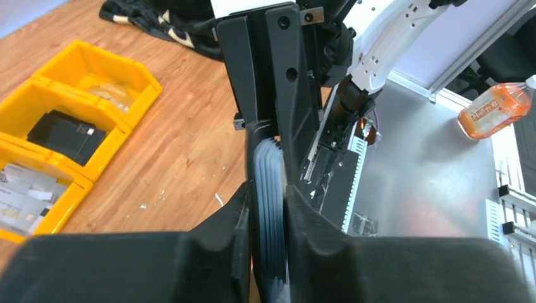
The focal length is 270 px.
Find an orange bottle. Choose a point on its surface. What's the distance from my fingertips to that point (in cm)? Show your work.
Where the fingertips would meet: at (271, 188), depth ≈ 14.9 cm
Orange bottle: at (501, 105), depth ≈ 68.9 cm
Forward = object depth − fingertip depth = 68.9 − 14.9 = 54.0 cm
Right of the fingertips ≈ 58.6 cm
Down from the fingertips ≈ -14.3 cm
Total distance = √(forward² + right² + down²) = √(54.0² + 58.6² + (-14.3)²) = 81.0 cm
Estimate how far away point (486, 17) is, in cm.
66.9
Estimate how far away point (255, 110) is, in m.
0.182
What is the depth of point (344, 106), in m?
0.623
